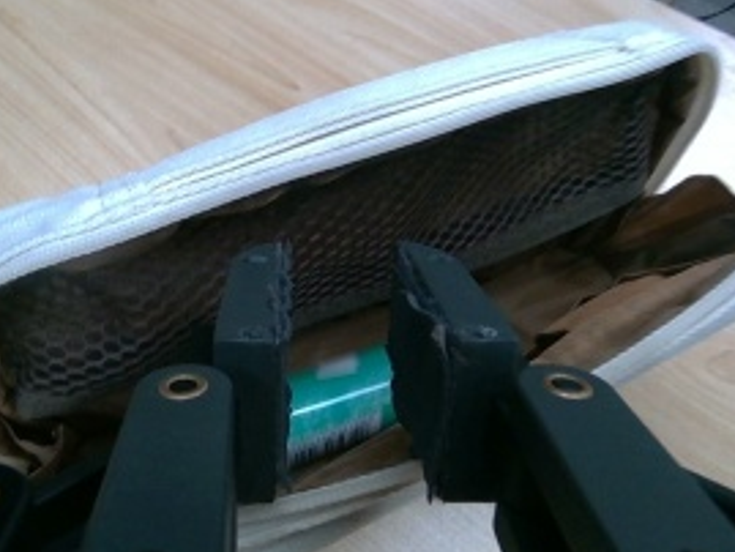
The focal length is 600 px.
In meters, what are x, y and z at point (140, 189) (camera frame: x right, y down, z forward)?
(-0.038, -0.015, 0.096)

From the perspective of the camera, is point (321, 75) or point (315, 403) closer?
point (315, 403)

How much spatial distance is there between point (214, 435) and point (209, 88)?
228 millimetres

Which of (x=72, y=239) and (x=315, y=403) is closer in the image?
(x=72, y=239)

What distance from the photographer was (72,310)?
0.12m

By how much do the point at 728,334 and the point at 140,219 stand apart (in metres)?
0.23

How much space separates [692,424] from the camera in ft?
0.72

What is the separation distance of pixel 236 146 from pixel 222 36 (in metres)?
0.19

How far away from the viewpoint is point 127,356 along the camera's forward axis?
0.353ft

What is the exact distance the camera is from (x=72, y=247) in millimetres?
91

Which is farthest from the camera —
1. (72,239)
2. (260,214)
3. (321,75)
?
(321,75)

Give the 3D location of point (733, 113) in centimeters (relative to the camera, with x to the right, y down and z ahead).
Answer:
(17.3, -7.8, 30.4)

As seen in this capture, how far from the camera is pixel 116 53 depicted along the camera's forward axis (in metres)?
0.26

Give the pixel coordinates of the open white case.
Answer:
(288, 181)

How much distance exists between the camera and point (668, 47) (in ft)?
0.48

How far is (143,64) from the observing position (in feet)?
0.85

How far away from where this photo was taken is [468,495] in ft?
0.27

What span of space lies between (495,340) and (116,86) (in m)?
0.23
